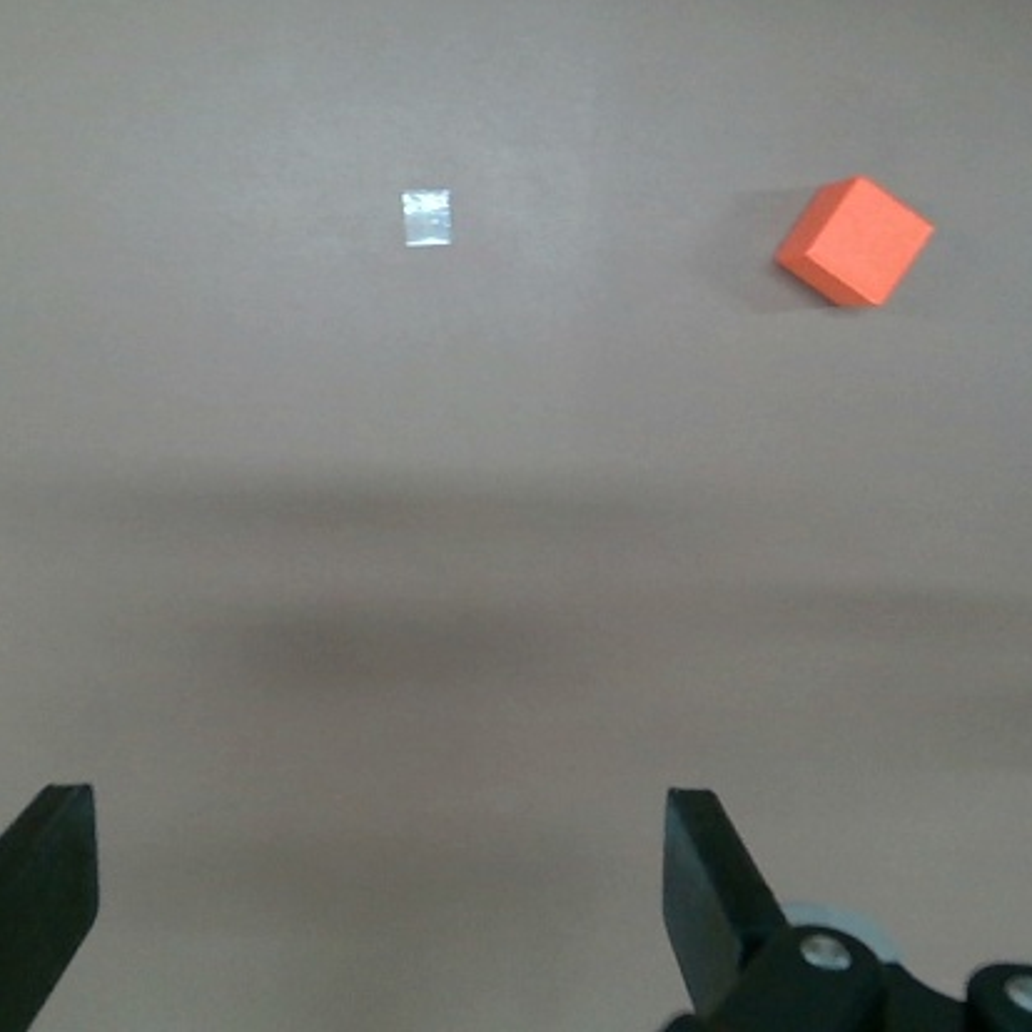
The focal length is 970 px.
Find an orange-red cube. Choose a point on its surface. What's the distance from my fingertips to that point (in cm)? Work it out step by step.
Where the fingertips would meet: pixel (383, 809), depth: about 16.4 cm
Orange-red cube: pixel (853, 240), depth: about 49.7 cm
Forward = object depth - fingertip depth = 49.7 - 16.4 = 33.3 cm
Right of the fingertips: about 22.2 cm
Down from the fingertips: about -16.8 cm
Straight-line distance = sqrt(forward^2 + right^2 + down^2) = sqrt(33.3^2 + 22.2^2 + (-16.8)^2) = 43.4 cm
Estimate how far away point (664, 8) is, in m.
0.522
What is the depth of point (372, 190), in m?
0.531
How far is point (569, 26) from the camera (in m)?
0.522
